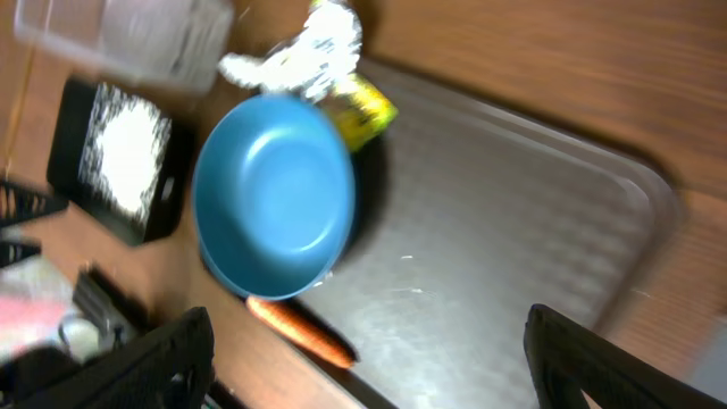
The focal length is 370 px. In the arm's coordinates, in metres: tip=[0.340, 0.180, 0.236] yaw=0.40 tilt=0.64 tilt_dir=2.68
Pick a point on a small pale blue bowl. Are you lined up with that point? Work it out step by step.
Small pale blue bowl: at (274, 186)
Where the gripper would land if it went straight down: (488, 255)
Error right in the picture ≈ -0.229 m
Error up in the picture ≈ 0.067 m
Picture right, in the arm's axes = (cos(yaw), sin(yaw)) = (cos(0.40), sin(0.40)) = (0.921, 0.389)
Picture up, in the arm's axes = (-sin(yaw), cos(yaw)) = (-0.389, 0.921)
Move = error right × picture right + error up × picture up = -0.229 × (0.921, 0.389) + 0.067 × (-0.389, 0.921) = (-0.237, -0.027) m
New position = tip + move = (0.340, 0.180) + (-0.237, -0.027) = (0.103, 0.153) m
Length of the move = √((-0.237)² + (-0.027)²) = 0.239 m
Lined up (within 0.02 m)? 0.239 ≥ 0.02, so no
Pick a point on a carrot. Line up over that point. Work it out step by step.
Carrot: at (284, 319)
Where the gripper would land if it went straight down: (488, 255)
Error right in the picture ≈ -0.201 m
Error up in the picture ≈ -0.075 m
Picture right, in the arm's axes = (cos(yaw), sin(yaw)) = (cos(0.40), sin(0.40)) = (0.921, 0.389)
Picture up, in the arm's axes = (-sin(yaw), cos(yaw)) = (-0.389, 0.921)
Move = error right × picture right + error up × picture up = -0.201 × (0.921, 0.389) + (-0.075) × (-0.389, 0.921) = (-0.156, -0.147) m
New position = tip + move = (0.340, 0.180) + (-0.156, -0.147) = (0.184, 0.033) m
Length of the move = √((-0.156)² + (-0.147)²) = 0.214 m
Lined up already (within 0.02 m)? 0.214 ≥ 0.02, so no
